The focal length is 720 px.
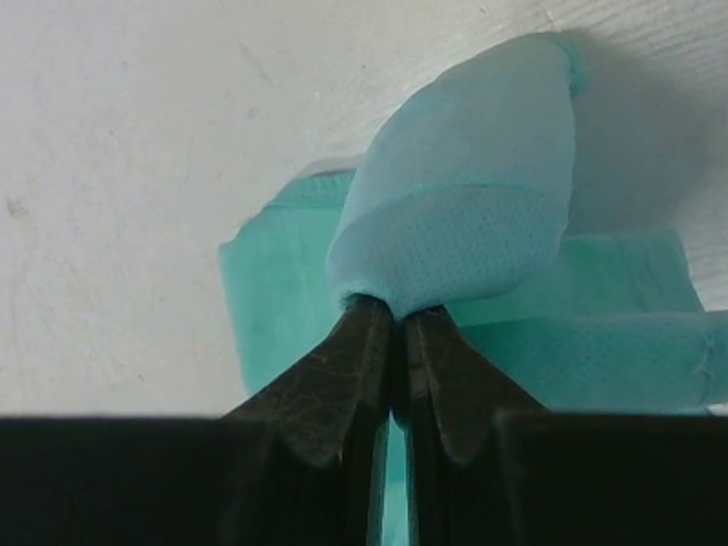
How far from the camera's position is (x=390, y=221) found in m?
0.142

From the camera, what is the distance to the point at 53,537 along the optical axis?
0.032 m

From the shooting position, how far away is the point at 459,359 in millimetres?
99

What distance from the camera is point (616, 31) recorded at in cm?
25.1

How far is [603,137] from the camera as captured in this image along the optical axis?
265 millimetres

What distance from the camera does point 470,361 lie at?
0.323 feet

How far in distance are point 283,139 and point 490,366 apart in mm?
261

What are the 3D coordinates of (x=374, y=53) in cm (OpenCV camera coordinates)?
(0.4, -9.5, 30.4)

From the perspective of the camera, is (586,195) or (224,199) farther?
(224,199)

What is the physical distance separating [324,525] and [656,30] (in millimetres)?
244

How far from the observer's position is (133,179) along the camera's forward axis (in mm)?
399

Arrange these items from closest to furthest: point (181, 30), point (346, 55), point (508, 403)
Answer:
point (508, 403) → point (346, 55) → point (181, 30)

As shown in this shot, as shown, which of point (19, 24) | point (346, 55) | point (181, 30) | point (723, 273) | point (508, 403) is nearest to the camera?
point (508, 403)

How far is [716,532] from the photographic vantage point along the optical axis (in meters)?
0.030

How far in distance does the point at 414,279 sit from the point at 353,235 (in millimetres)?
19

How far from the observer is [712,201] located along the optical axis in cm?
25.2

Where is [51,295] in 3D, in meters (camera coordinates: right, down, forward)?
(-0.195, 0.013, 0.464)

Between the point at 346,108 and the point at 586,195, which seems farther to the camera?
the point at 346,108

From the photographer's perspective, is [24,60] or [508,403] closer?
[508,403]

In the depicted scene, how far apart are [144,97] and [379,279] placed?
289 mm

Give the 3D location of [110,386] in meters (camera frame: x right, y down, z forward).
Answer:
(-0.156, 0.069, 0.460)

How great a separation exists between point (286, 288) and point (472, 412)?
28.2cm

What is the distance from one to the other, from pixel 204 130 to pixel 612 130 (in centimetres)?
20.2
